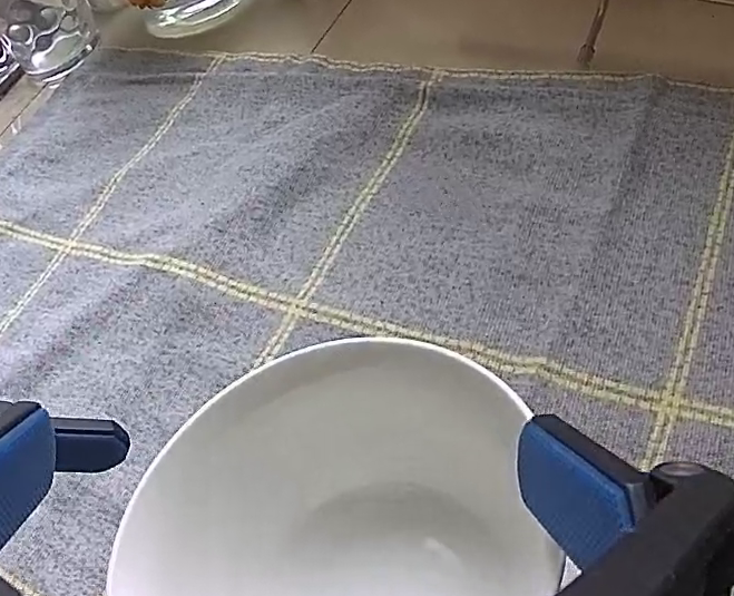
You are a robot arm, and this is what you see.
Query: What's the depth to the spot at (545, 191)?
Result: In camera coordinates, the spot at (545, 191) has a depth of 0.334 m.
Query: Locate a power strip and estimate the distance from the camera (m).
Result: I can't see the power strip here.
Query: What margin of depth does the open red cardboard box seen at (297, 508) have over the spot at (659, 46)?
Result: I can't find the open red cardboard box in this picture.
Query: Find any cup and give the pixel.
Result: (28, 10)
